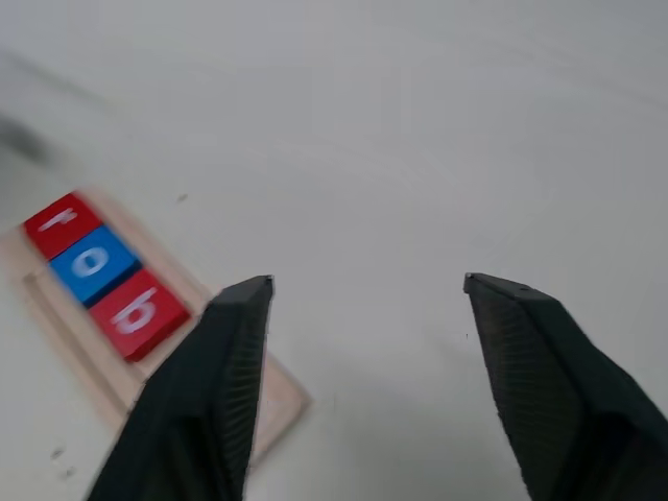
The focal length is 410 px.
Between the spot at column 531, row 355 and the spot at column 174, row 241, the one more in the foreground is the spot at column 531, row 355.
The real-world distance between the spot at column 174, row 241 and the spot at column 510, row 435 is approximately 18 cm.
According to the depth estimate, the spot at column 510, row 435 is 8 cm from the camera.
